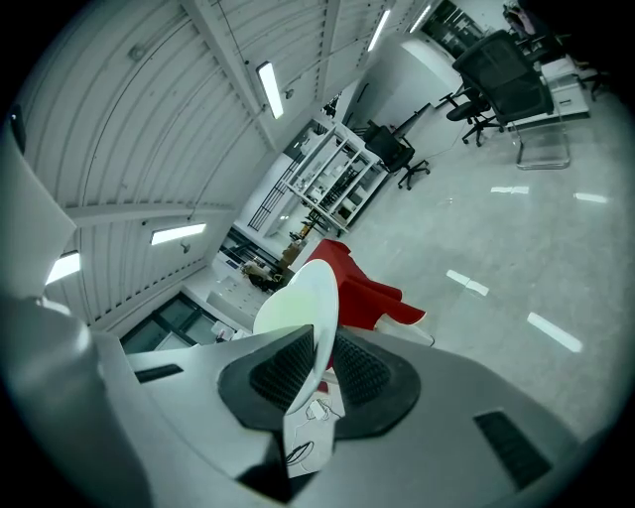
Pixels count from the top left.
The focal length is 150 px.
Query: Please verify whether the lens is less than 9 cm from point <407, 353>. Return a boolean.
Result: True
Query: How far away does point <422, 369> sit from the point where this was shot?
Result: 4.0 cm.
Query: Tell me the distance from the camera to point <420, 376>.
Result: 3.7 cm.
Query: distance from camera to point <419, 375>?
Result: 3.7 cm.
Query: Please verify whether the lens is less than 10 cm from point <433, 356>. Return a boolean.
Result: True
